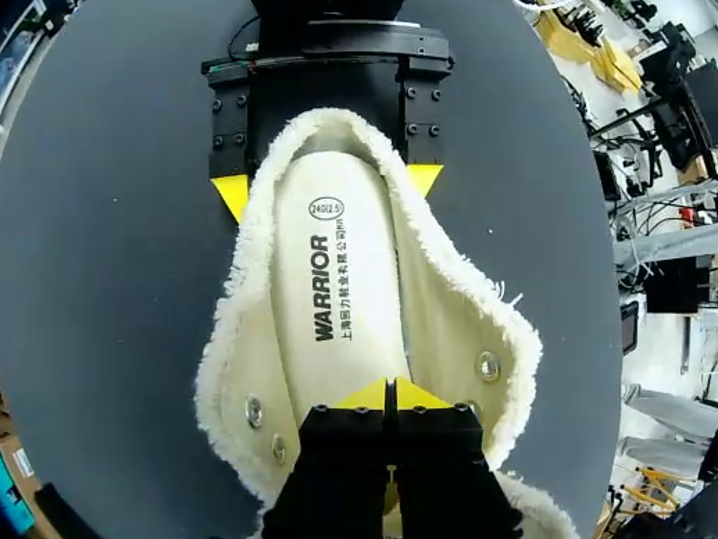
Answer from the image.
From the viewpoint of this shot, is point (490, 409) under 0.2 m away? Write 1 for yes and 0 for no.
1
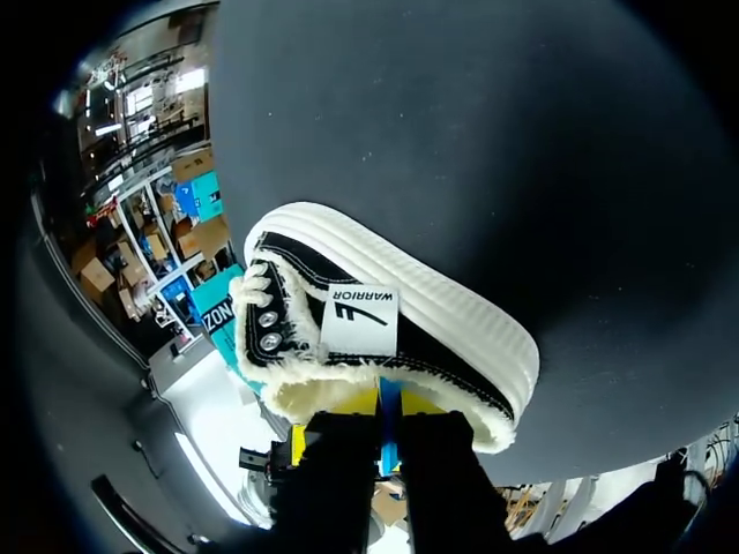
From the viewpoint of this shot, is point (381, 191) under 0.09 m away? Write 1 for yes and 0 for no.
0
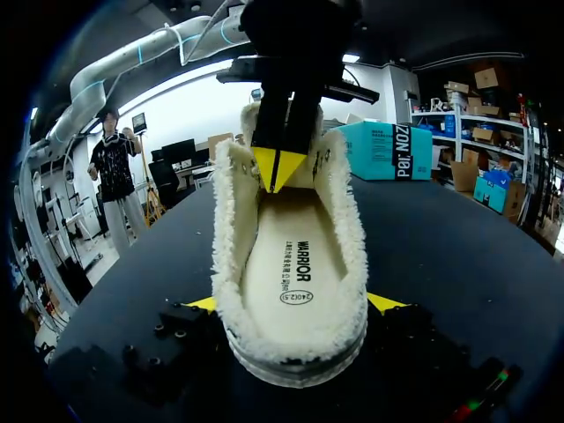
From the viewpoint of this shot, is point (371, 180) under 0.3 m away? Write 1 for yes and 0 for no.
0
